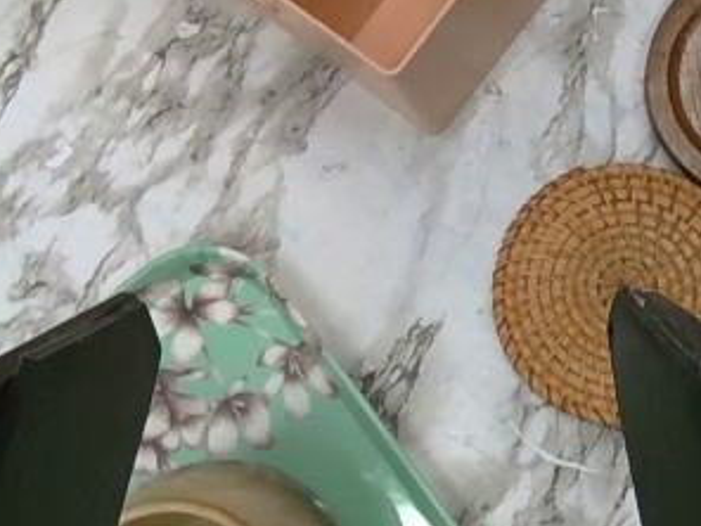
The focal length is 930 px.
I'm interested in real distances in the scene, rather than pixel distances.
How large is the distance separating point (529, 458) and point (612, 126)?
0.467 ft

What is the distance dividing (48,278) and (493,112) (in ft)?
0.726

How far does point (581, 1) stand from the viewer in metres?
0.395

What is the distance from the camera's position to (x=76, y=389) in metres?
0.120

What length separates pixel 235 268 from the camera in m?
0.412

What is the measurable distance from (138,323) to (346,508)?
265 mm

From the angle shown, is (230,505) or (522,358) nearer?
(230,505)

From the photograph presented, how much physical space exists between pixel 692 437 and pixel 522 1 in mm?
300

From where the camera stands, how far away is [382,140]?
412mm

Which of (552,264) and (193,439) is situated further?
(193,439)

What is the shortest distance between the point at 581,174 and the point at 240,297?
0.158 meters

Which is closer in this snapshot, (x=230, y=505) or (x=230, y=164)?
(x=230, y=505)

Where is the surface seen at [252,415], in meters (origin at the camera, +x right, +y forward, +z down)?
(-0.041, 0.409, 0.065)

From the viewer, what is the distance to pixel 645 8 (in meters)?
0.387

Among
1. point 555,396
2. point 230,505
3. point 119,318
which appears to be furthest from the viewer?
point 555,396

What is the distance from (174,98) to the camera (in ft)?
1.451

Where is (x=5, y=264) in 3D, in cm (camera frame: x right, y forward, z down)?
(-16.3, 45.5, 0.0)

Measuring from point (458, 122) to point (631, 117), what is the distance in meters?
0.075

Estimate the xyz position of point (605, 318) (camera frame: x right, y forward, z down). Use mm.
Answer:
(104, 372, 22)

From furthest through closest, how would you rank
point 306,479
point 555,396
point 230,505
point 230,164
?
point 230,164 > point 306,479 > point 555,396 > point 230,505

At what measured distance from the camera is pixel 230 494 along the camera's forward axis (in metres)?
0.326

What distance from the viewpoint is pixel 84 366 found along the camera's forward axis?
12.3 centimetres

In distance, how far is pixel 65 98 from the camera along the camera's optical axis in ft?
1.503
